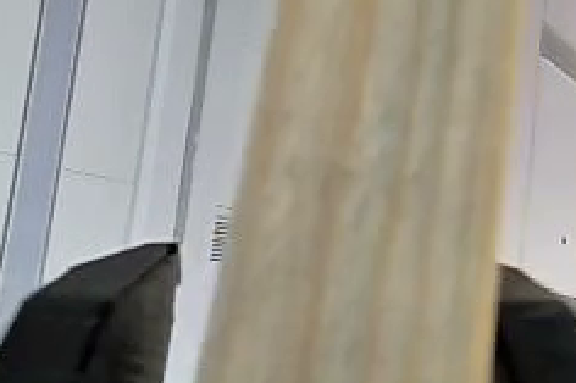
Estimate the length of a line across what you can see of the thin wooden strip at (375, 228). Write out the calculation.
True size ≈ 2.5 cm
Edges: (238, 207), (496, 247)
Apparent size = √((496 − 238)² + (247 − 207)²) = 261 px
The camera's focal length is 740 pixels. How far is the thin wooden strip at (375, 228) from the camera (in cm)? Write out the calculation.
Distance from the camera = focal length × true size / apparent size = 740 × 2.5 / 261 = 7.1 cm
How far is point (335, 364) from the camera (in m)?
0.07
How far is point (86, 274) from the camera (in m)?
0.09
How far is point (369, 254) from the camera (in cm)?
6.8
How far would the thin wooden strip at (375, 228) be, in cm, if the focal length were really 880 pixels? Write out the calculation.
Distance from the camera = focal length × true size / apparent size = 880 × 2.5 / 261 = 8.4 cm
